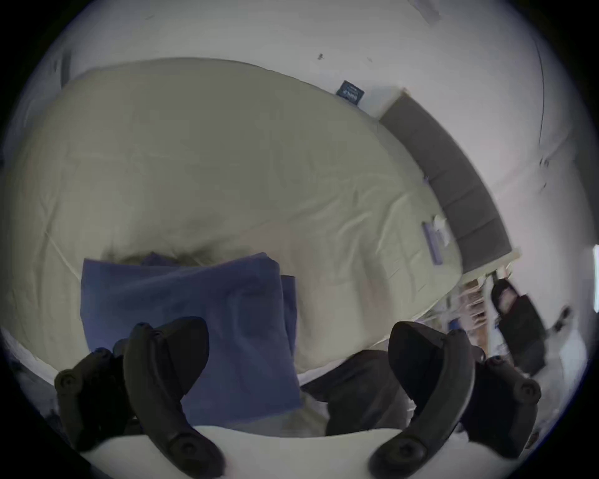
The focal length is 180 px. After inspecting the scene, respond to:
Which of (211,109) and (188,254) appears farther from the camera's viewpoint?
(211,109)

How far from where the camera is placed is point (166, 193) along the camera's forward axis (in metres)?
0.178

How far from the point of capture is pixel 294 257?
240 millimetres

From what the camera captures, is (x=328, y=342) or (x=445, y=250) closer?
(x=328, y=342)

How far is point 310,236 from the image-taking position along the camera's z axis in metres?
0.267

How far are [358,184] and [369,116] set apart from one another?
85.4 centimetres

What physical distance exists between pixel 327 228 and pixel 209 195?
18.9 cm

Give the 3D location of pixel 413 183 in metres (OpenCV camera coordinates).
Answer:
(0.496, -0.248, 0.646)

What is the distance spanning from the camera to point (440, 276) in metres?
0.479

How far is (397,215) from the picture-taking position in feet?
1.481

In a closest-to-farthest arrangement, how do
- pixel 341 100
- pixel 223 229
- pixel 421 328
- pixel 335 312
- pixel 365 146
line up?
pixel 421 328
pixel 223 229
pixel 335 312
pixel 365 146
pixel 341 100

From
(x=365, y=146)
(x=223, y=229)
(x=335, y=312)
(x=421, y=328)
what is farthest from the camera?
(x=365, y=146)

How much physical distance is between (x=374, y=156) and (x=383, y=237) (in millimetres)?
348

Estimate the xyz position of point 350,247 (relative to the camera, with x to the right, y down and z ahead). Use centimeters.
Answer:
(9.0, 1.2, 30.5)

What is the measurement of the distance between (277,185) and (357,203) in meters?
0.188

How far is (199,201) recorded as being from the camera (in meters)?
0.198

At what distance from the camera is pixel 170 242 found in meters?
0.163

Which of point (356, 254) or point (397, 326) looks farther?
point (356, 254)

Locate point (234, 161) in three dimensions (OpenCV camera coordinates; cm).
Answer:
(-10.3, -12.5, 25.0)

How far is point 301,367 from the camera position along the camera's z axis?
0.195 meters

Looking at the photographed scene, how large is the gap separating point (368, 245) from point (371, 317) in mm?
139

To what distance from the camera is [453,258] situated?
57.5cm

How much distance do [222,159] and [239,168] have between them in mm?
32
